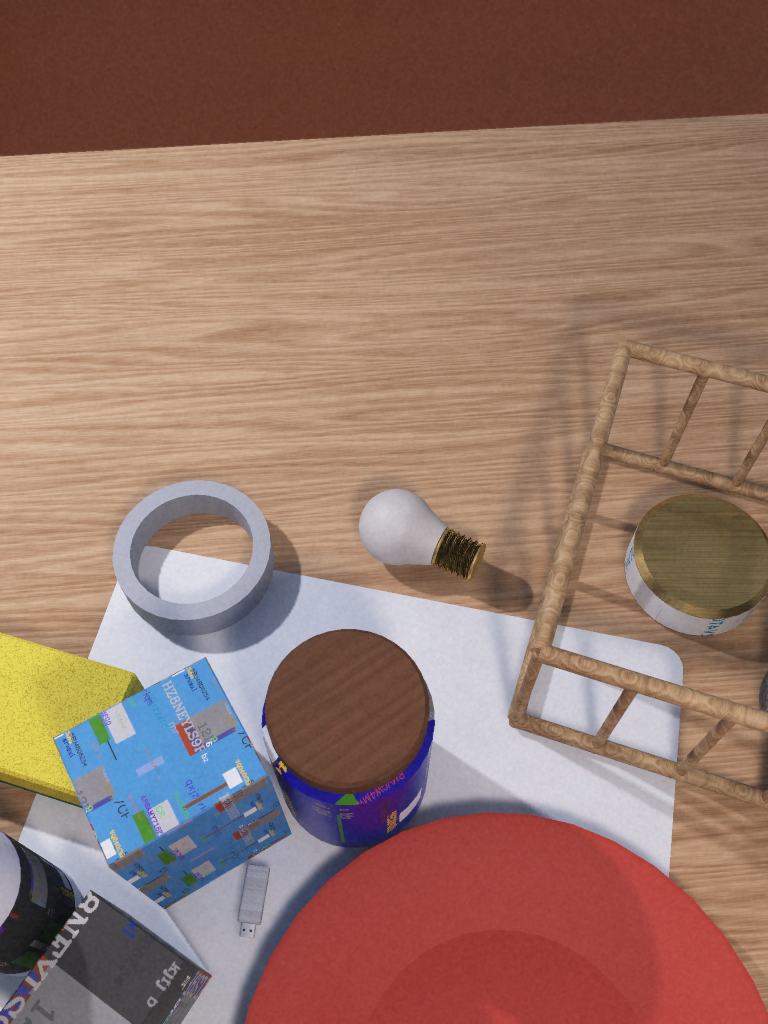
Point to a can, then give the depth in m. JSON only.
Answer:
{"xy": [698, 564], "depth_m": 0.600}

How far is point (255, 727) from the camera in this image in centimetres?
58.7

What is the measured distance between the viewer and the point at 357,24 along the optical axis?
2181mm

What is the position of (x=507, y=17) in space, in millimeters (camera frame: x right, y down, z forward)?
(271, -1085, 2192)

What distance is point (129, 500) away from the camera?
0.663 meters

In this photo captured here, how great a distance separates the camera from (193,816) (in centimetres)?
43.8

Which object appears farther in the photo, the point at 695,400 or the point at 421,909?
the point at 695,400

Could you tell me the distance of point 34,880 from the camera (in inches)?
18.26

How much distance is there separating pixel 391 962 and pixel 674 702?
20.1 cm

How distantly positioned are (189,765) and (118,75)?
200.1 cm

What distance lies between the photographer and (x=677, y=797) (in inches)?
22.30

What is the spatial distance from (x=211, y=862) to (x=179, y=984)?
63mm

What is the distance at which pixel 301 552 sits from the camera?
64.3cm

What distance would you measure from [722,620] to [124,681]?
348 millimetres

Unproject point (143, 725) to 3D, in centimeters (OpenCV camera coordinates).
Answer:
(-11.0, 9.8, 45.8)

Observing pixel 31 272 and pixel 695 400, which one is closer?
pixel 695 400

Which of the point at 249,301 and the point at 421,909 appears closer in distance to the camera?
the point at 421,909

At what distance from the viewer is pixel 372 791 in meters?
0.460
